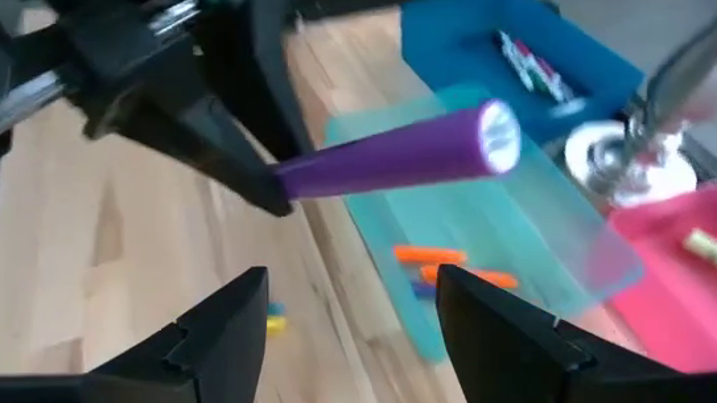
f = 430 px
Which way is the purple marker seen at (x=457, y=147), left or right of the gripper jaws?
Right.
